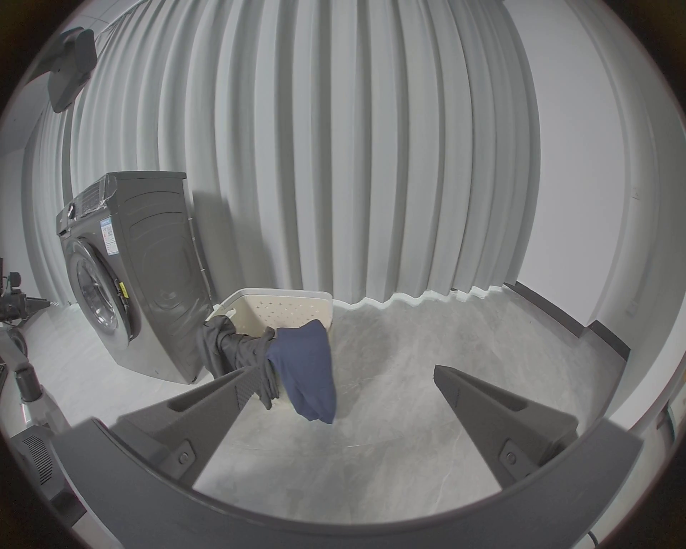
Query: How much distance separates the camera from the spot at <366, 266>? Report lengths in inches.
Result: Its depth is about 43.4 in.
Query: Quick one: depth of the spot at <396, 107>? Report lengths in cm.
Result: Maybe 69.5 cm.
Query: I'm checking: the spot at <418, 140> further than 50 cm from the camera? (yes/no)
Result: Yes.
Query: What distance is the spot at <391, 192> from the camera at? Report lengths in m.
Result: Its depth is about 0.887 m.
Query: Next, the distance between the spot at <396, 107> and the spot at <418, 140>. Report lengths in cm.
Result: approx 21.0 cm
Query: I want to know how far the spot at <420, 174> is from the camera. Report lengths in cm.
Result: The camera is 89.1 cm from the spot at <420, 174>.
